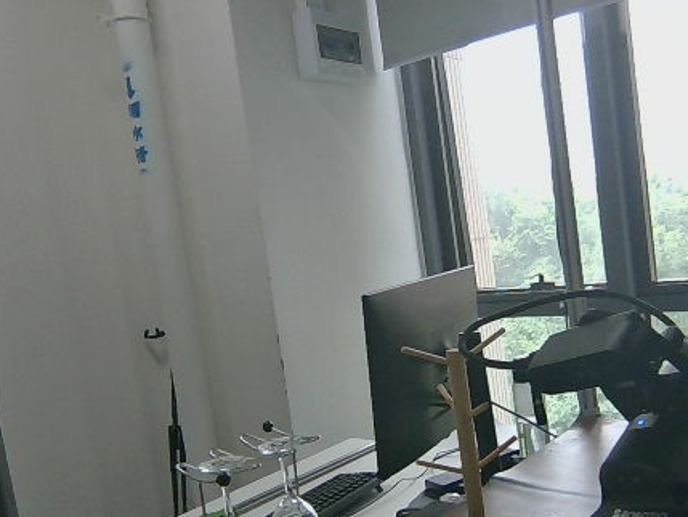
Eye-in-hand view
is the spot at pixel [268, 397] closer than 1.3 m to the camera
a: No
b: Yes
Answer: a
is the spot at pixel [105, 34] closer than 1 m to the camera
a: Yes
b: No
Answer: b
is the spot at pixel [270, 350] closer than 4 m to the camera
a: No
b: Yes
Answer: b
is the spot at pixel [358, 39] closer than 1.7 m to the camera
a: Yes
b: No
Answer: b
